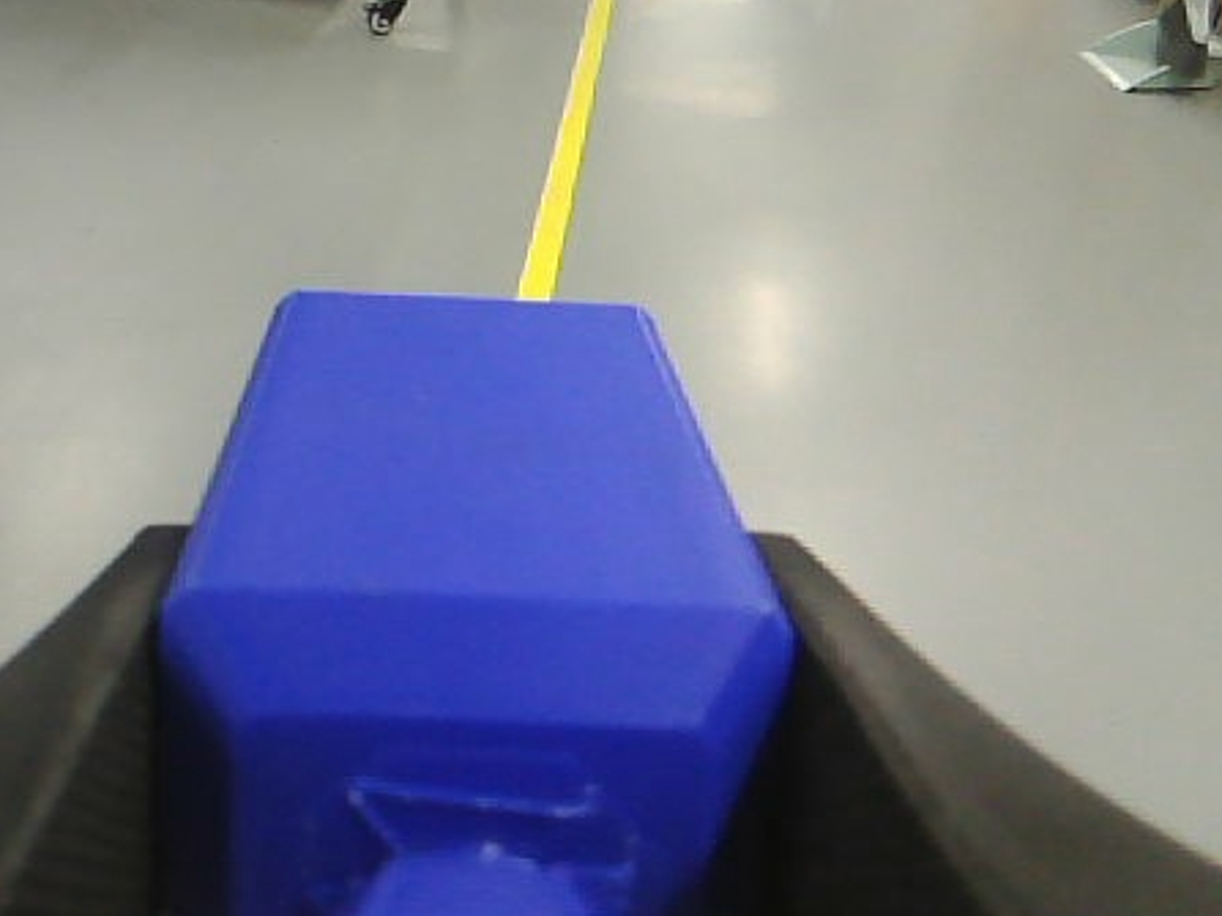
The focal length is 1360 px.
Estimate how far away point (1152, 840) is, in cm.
7.7
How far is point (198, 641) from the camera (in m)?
0.096
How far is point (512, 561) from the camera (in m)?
0.109
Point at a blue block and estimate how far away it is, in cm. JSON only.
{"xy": [479, 630], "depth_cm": 10.0}
